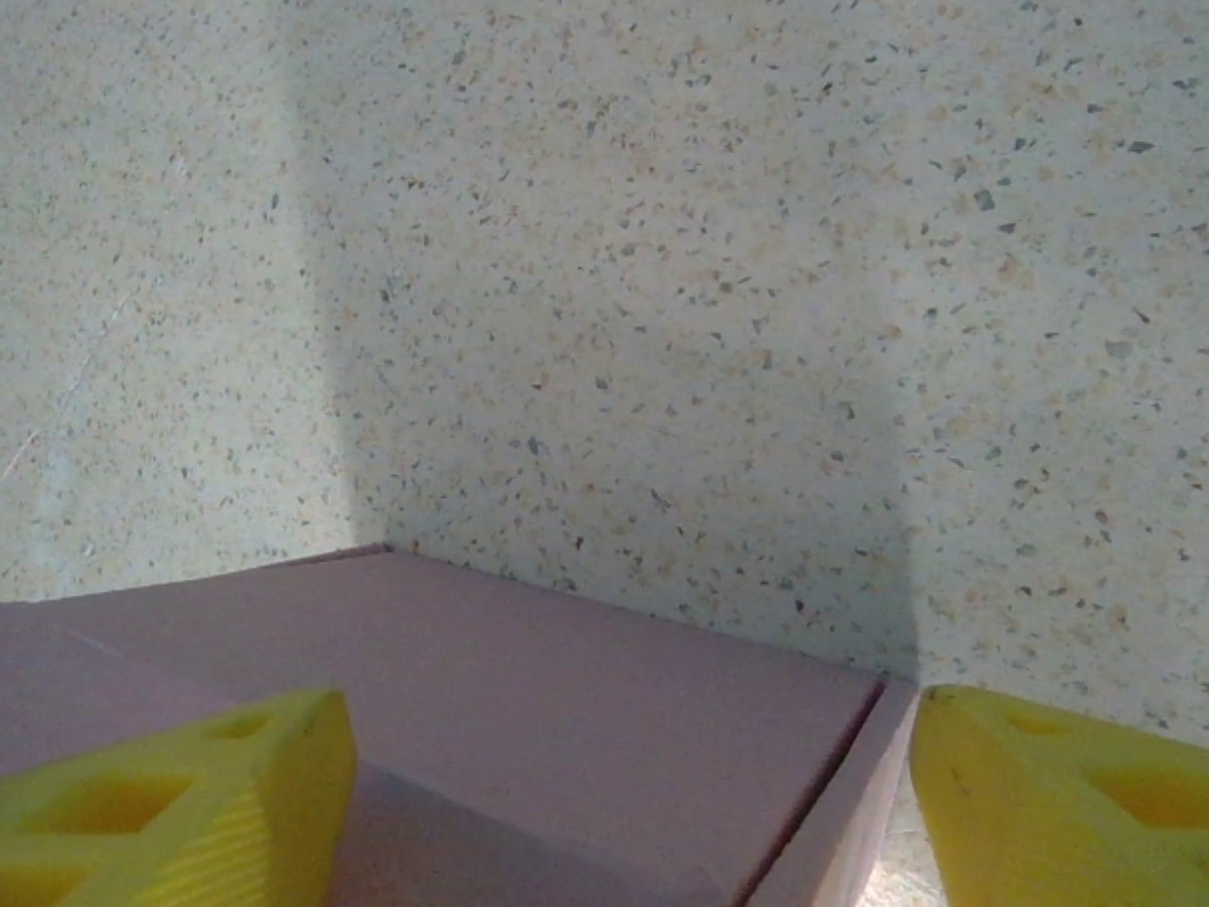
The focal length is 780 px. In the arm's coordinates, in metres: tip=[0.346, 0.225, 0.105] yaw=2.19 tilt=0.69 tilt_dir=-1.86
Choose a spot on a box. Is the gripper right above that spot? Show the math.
Box: pixel (564, 748)
Going straight down, the gripper lands at: (817, 610)
Error right in the image ≈ -0.020 m
Error up in the image ≈ -0.010 m
Image right, in the arm's axes = (cos(yaw), sin(yaw)) = (cos(2.19), sin(2.19)) = (-0.580, 0.814)
Image up, in the arm's axes = (-sin(yaw), cos(yaw)) = (-0.814, -0.580)
Move = error right × image right + error up × image up = -0.020 × (-0.580, 0.814) + (-0.010) × (-0.814, -0.580) = (0.020, -0.010) m
Target = tip + move = (0.346, 0.225) + (0.020, -0.010) = (0.366, 0.215) m
Distance to move = √(0.020² + (-0.010)²) = 0.022 m
Lined up (within 0.02 m)? 0.022 ≥ 0.02, so no
